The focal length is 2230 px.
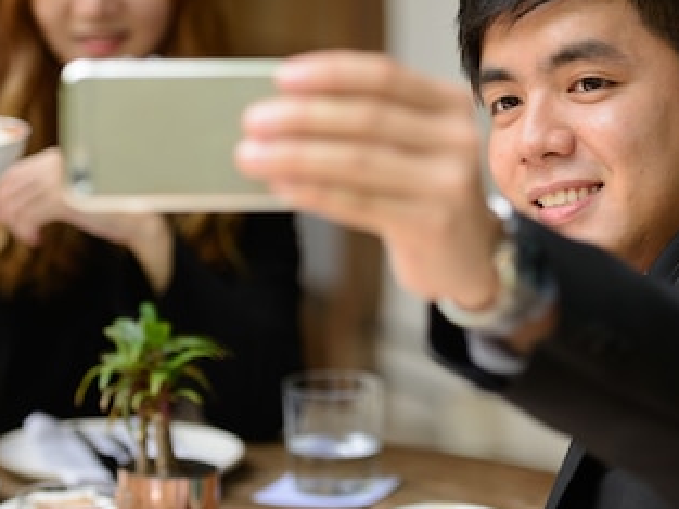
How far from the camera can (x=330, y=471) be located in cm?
244

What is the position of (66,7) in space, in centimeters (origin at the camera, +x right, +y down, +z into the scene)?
(-36, -32, 289)

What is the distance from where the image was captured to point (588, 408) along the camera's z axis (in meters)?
1.30

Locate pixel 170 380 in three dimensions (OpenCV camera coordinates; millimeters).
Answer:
(-164, 122, 2170)

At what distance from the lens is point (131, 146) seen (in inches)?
47.1

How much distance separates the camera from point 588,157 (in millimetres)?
1753

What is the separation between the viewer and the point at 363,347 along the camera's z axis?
5215 millimetres

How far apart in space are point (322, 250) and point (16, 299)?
255 cm

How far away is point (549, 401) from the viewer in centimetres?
129

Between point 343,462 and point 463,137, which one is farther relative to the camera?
point 343,462

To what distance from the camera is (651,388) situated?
1287mm

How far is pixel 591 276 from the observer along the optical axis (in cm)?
129

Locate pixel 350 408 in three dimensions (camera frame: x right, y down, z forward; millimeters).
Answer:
(12, 171, 2483)

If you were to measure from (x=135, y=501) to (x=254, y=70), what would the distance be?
1.06 m

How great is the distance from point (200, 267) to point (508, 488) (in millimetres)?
585

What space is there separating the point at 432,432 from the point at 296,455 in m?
2.58

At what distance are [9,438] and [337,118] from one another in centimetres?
150

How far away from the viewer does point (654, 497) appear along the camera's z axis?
5.28 ft

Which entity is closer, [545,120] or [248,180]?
[248,180]

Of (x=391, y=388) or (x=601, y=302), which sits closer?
(x=601, y=302)

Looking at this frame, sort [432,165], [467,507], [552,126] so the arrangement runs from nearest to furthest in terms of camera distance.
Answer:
1. [432,165]
2. [552,126]
3. [467,507]

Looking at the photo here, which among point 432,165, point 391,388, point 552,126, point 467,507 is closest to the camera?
point 432,165

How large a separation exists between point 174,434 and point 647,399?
135 centimetres
